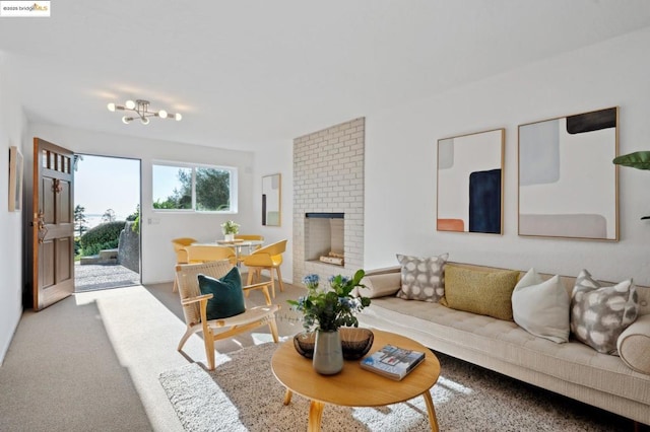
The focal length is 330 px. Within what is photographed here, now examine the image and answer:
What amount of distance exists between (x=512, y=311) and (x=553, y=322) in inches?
13.6

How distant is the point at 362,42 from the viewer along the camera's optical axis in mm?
2461

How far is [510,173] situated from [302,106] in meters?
2.42

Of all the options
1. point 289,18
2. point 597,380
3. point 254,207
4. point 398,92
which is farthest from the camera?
point 254,207

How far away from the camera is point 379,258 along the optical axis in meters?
4.11

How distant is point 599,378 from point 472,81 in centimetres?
260

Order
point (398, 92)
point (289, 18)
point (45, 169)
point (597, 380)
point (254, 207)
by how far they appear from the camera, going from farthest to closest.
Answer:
1. point (254, 207)
2. point (45, 169)
3. point (398, 92)
4. point (289, 18)
5. point (597, 380)

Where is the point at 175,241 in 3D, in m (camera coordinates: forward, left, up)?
(5.47, 2.51, -0.43)

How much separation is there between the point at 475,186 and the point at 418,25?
1.60 meters

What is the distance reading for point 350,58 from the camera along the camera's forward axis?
2.73 m

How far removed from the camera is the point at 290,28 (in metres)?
2.31

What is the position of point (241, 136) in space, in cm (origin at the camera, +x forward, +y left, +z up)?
(556, 142, 136)

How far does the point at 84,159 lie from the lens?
5.66 meters

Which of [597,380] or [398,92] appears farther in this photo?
[398,92]

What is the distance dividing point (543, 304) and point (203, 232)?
563 cm

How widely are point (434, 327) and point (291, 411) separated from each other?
1.20m

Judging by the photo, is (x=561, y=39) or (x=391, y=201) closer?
(x=561, y=39)

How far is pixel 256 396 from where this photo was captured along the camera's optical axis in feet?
7.12

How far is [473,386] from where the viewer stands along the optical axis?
231 cm

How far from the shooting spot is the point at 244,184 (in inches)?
269

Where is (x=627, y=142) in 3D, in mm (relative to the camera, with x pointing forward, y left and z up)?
(2352, -2172, 529)

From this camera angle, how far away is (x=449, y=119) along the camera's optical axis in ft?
11.2

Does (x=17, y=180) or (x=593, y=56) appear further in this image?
(x=17, y=180)
